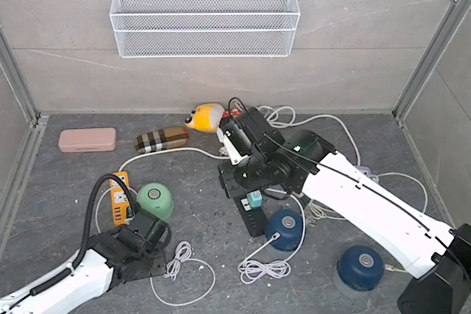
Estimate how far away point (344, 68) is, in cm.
114.0
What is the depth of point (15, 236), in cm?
96.8
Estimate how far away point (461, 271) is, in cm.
42.7
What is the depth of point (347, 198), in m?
0.50
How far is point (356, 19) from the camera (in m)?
1.02
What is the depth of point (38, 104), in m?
1.25
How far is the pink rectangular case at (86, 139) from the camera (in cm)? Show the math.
True span ≈ 16.9 cm
Endpoints: (57, 139), (115, 139)
Apparent span = 115 − 57 = 58 px
Focal length ≈ 390 px
Depth = focal length × true span ÷ apparent span = 390 × 16.9 ÷ 58 = 113.6 cm
